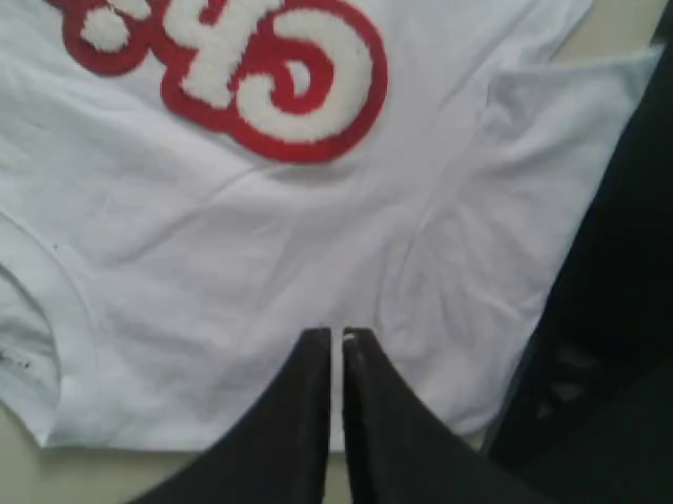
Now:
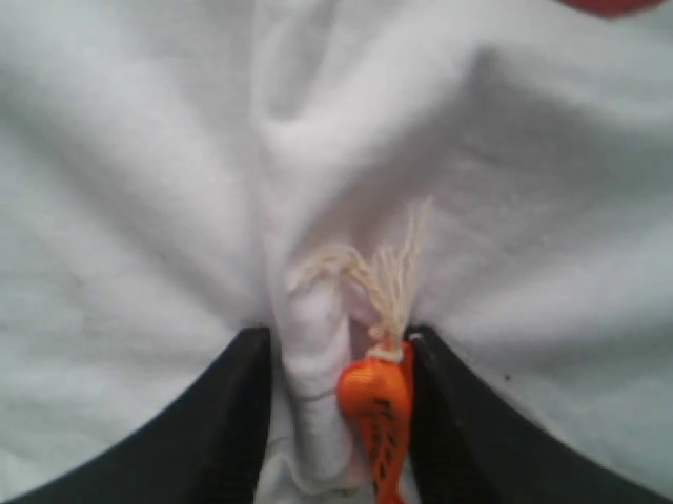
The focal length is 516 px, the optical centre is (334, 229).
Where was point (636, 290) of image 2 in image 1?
[63, 218]
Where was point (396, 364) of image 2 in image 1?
moved
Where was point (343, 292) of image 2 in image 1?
out of view
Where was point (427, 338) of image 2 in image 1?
on the gripper
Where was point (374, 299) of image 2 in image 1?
out of view
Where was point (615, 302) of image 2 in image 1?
[52, 223]
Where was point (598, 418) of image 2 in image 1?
[36, 285]
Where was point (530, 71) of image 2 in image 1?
[19, 104]
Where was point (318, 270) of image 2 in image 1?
out of view
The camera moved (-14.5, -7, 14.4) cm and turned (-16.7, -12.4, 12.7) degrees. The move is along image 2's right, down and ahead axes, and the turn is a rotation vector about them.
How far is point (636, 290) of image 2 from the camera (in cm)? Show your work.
Same point in image 1: (63, 218)
Lens distortion: small
Without the rotation = (63, 218) rotated by (16.7, 12.4, -12.7) degrees = (174, 117)
Parallax in x = 174 - 636 = -462 px
Pixels from centre = 174 - 334 = -160 px
Depth = (focal length * move right - pixels from centre * move ahead) / parallax = (516 * (-14.5) - (-160) * 14.4) / (-462) = (-7482 - (-2304)) / (-462) = -5178 / (-462) = 11.2 cm
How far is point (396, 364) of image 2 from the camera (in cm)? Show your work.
Same point in image 1: it moved, so can't triangulate
Estimated depth ≈ 10.2 cm
